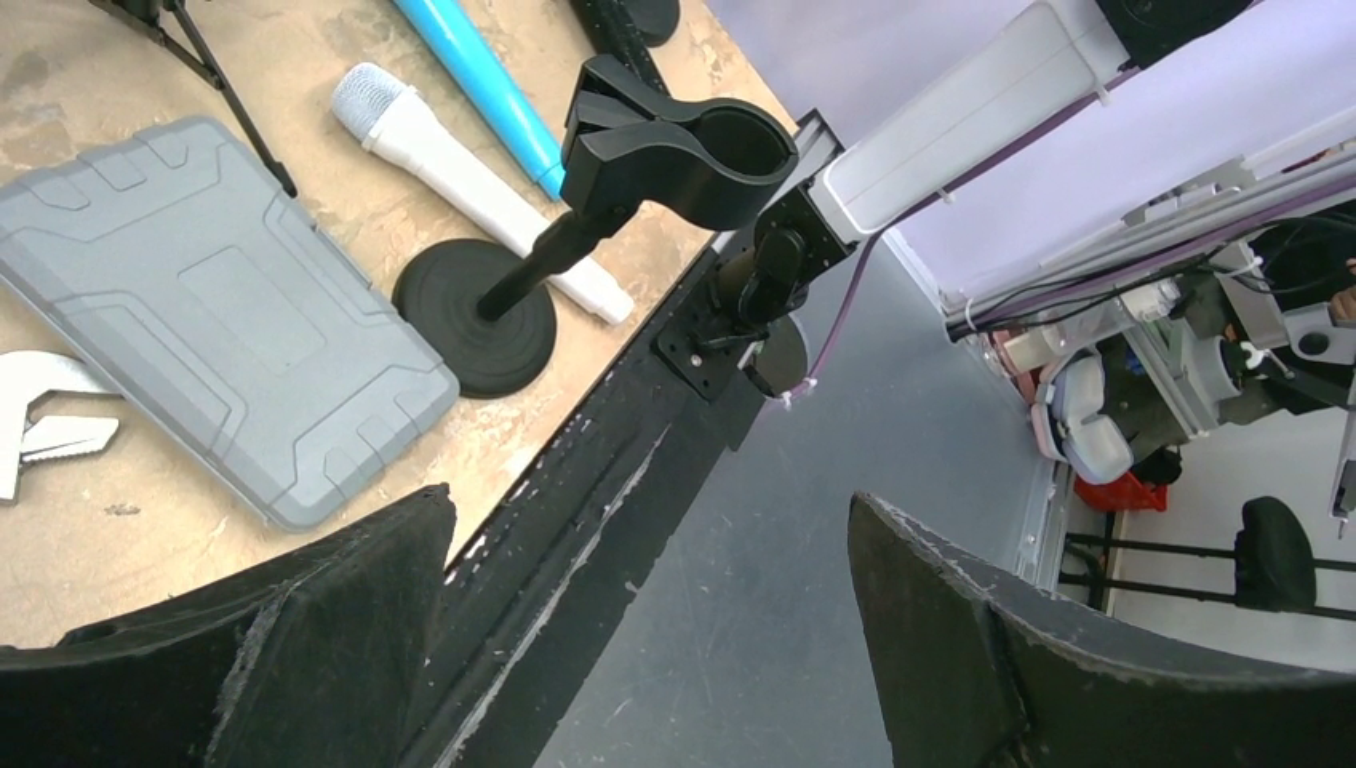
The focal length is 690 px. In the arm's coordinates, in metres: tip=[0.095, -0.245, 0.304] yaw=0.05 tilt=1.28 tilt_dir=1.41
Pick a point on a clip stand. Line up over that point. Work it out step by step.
Clip stand: at (699, 156)
Going straight down, the gripper lands at: (355, 591)
Gap right in the picture ≈ 0.055 m
Gap up in the picture ≈ 0.156 m
Picture right, in the arm's axes = (cos(yaw), sin(yaw)) = (cos(0.05), sin(0.05)) = (0.999, 0.050)
Picture up, in the arm's axes = (-sin(yaw), cos(yaw)) = (-0.050, 0.999)
Move = gap right × picture right + gap up × picture up = 0.055 × (0.999, 0.050) + 0.156 × (-0.050, 0.999) = (0.047, 0.159) m
New position = tip + move = (0.095, -0.245) + (0.047, 0.159) = (0.142, -0.086) m
Distance to move = √(0.047² + 0.159²) = 0.166 m
Lined up to begin with (within 0.02 m)? 0.166 ≥ 0.02, so no
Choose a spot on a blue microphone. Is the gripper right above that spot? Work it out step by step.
Blue microphone: at (477, 79)
Going straight down, the gripper lands at: (355, 591)
Gap right in the picture ≈ 0.016 m
Gap up in the picture ≈ 0.344 m
Picture right, in the arm's axes = (cos(yaw), sin(yaw)) = (cos(0.05), sin(0.05)) = (0.999, 0.050)
Picture up, in the arm's axes = (-sin(yaw), cos(yaw)) = (-0.050, 0.999)
Move = gap right × picture right + gap up × picture up = 0.016 × (0.999, 0.050) + 0.344 × (-0.050, 0.999) = (-0.001, 0.344) m
New position = tip + move = (0.095, -0.245) + (-0.001, 0.344) = (0.094, 0.099) m
Distance to move = √((-0.001)² + 0.344²) = 0.344 m
Lined up (within 0.02 m)? 0.344 ≥ 0.02, so no
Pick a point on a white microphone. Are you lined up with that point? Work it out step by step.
White microphone: at (379, 108)
Going straight down, the gripper lands at: (355, 591)
Gap right in the picture ≈ -0.041 m, after correcting for the viewing angle (in raw pixels, the point is right of the landing spot)
Gap up in the picture ≈ 0.274 m
Picture right, in the arm's axes = (cos(yaw), sin(yaw)) = (cos(0.05), sin(0.05)) = (0.999, 0.050)
Picture up, in the arm's axes = (-sin(yaw), cos(yaw)) = (-0.050, 0.999)
Move = gap right × picture right + gap up × picture up = -0.041 × (0.999, 0.050) + 0.274 × (-0.050, 0.999) = (-0.055, 0.272) m
New position = tip + move = (0.095, -0.245) + (-0.055, 0.272) = (0.040, 0.027) m
Distance to move = √((-0.055)² + 0.272²) = 0.278 m
Lined up (within 0.02 m)? 0.278 ≥ 0.02, so no
